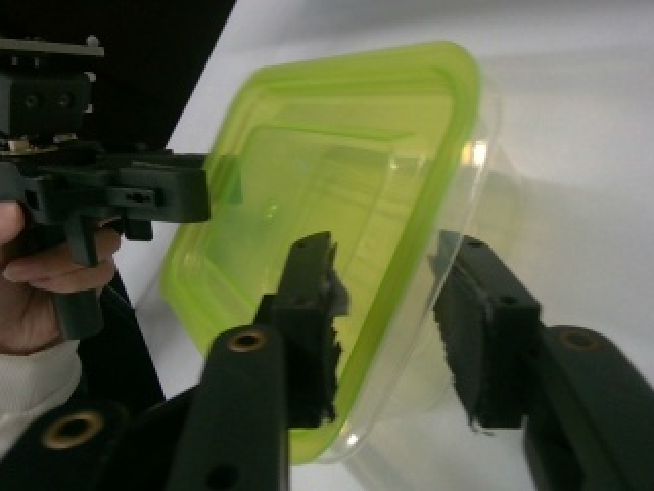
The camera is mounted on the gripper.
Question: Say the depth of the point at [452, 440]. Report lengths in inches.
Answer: Somewhere near 5.1 in.

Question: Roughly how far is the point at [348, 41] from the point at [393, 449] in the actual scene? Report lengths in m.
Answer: Estimated: 0.215 m.

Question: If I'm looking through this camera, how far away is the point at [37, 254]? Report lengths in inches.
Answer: Somewhere near 8.9 in.

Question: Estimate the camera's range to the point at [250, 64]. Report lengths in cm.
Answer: It's about 36.5 cm away.

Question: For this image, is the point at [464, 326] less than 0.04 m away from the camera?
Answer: Nope.

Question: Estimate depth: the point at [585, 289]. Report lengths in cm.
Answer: Approximately 11.5 cm.

